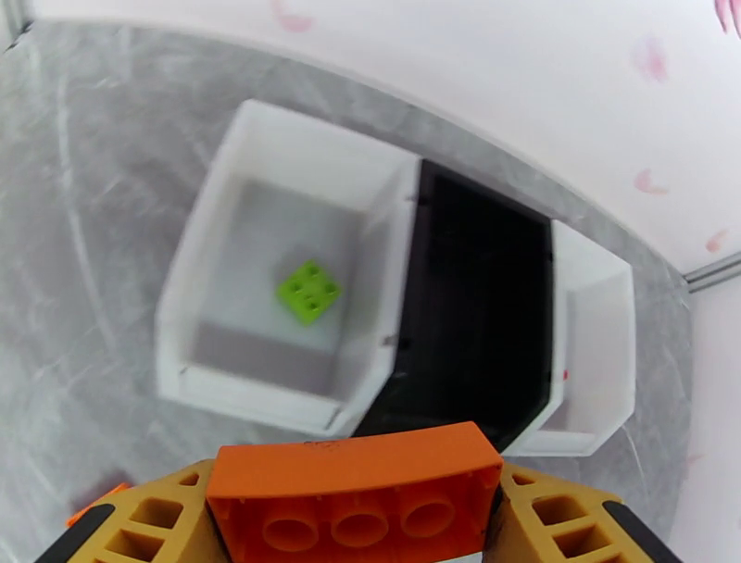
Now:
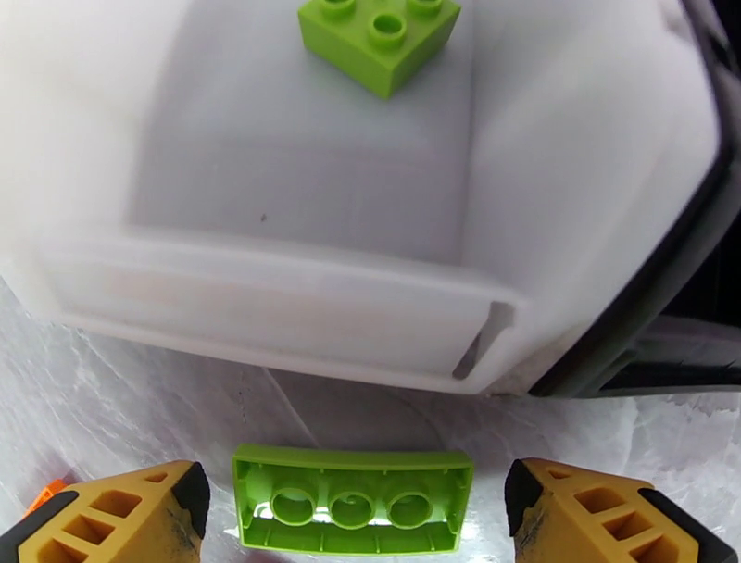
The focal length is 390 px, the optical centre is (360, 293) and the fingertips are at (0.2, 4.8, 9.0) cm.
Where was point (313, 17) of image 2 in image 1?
[284, 292]
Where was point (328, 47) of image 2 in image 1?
[287, 303]
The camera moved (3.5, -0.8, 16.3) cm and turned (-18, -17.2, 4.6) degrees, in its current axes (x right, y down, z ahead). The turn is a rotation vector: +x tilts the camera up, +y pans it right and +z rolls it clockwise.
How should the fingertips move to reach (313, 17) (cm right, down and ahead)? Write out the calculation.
Same point in image 1: (284, 292)
Lens distortion: too large to triangulate
Depth by eye ≈ 7.8 cm
Right of the camera ≈ -1.2 cm
Down from the camera ≈ -7.0 cm
Offset = (right, down, depth) − fingertips = (-1.2, -7.0, 7.8) − (0.2, 4.8, 9.0) = (-1.4, -11.8, -1.2) cm
Between the fingers? no
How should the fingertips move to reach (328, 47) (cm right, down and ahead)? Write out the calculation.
Same point in image 1: (287, 303)
Lens distortion: too large to triangulate
Depth by eye ≈ 8.8 cm
Right of the camera ≈ -0.9 cm
Down from the camera ≈ -6.6 cm
Offset = (right, down, depth) − fingertips = (-0.9, -6.6, 8.8) − (0.2, 4.8, 9.0) = (-1.1, -11.4, -0.2) cm
Between the fingers? no
